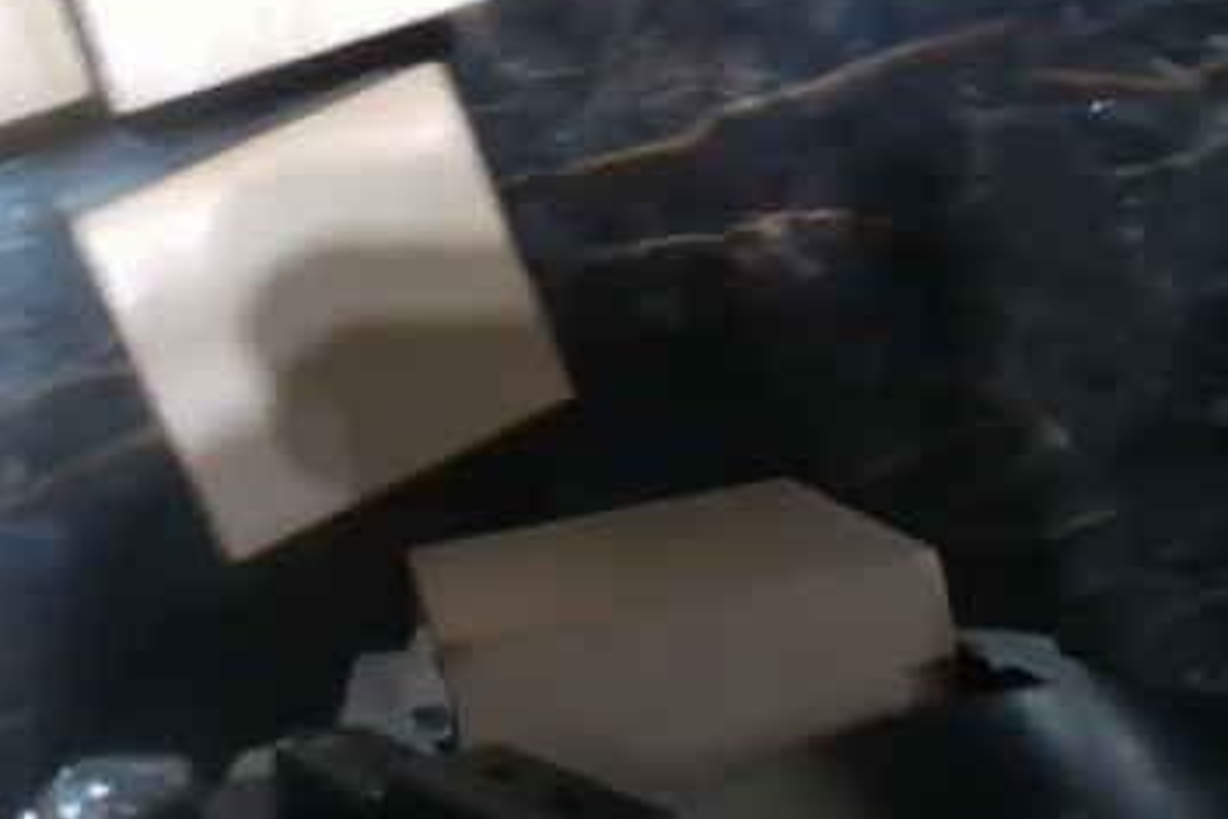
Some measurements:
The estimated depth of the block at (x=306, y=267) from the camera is 24.2 cm.
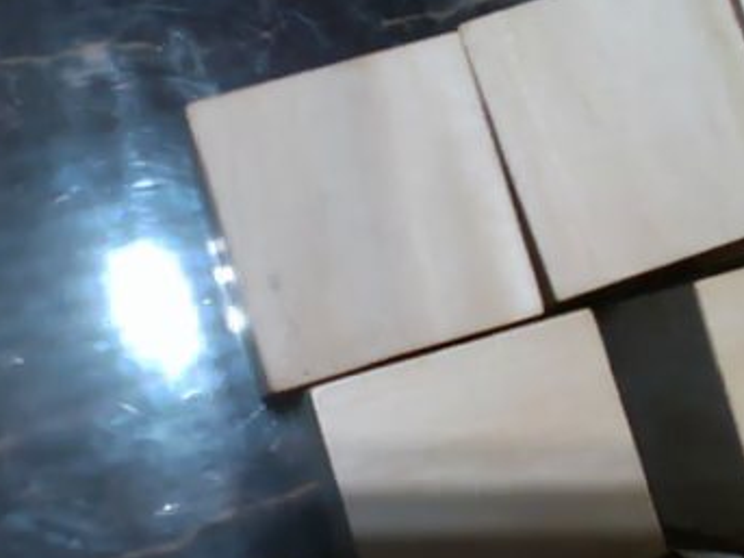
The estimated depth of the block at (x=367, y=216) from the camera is 19.7 cm.
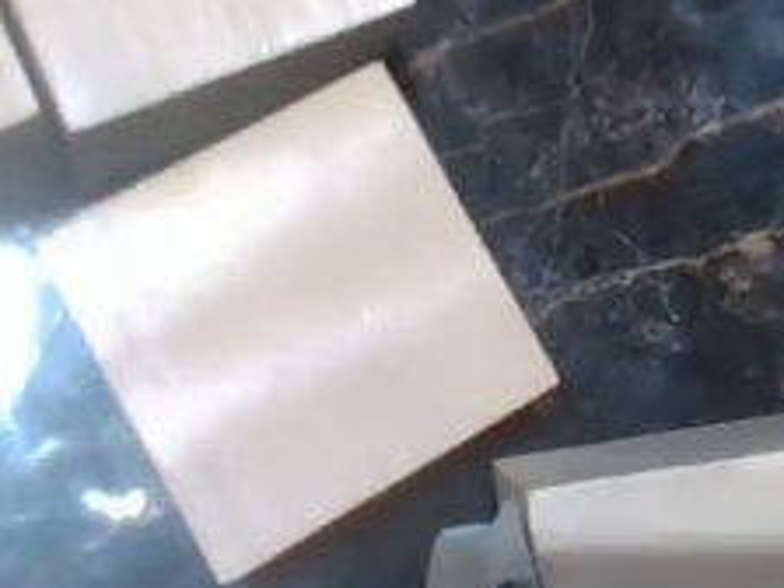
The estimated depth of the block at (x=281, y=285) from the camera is 24.2 cm.
